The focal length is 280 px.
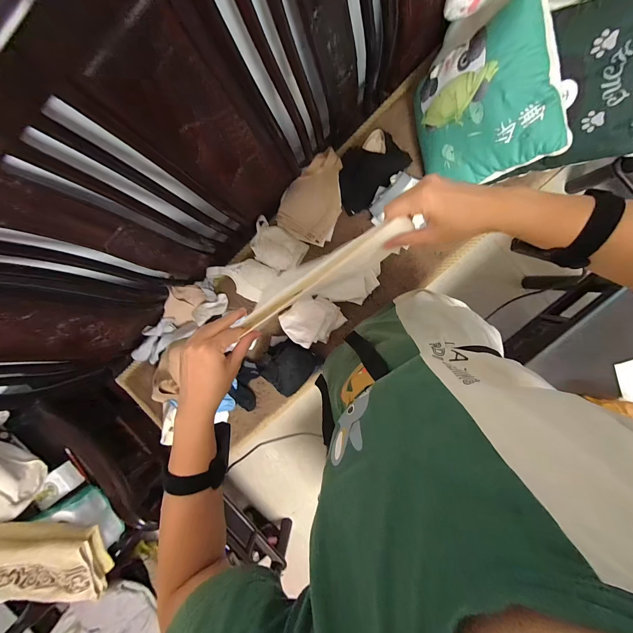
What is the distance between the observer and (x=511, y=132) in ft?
2.147

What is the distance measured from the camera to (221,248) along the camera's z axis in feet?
3.128

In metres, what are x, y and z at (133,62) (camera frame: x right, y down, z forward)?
(-0.250, -0.346, 0.387)

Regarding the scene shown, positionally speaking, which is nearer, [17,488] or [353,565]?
[353,565]

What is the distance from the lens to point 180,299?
0.932 metres

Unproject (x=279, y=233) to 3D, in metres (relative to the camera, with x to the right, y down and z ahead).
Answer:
(-0.120, -0.266, 0.911)

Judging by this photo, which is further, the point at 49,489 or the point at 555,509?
the point at 49,489

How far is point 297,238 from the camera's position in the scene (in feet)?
2.919

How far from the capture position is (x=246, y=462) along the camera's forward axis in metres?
1.446

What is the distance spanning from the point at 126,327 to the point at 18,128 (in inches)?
24.83

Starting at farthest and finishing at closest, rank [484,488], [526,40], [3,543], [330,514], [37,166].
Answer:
[3,543] → [526,40] → [37,166] → [330,514] → [484,488]

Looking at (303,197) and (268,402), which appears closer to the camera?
(303,197)

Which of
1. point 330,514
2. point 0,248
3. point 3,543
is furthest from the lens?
point 3,543

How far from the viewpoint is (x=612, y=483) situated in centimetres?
16.1

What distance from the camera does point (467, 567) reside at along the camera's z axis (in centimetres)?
17.2

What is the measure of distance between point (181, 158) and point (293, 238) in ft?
1.302

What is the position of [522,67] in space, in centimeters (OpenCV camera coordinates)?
(44.1, -53.2, 60.6)

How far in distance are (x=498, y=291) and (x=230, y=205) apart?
1277 mm

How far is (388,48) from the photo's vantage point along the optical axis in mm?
689

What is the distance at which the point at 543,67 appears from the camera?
0.603 m

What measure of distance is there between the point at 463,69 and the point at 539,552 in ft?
2.990

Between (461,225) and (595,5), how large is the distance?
2.430 ft

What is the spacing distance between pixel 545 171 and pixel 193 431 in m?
1.085
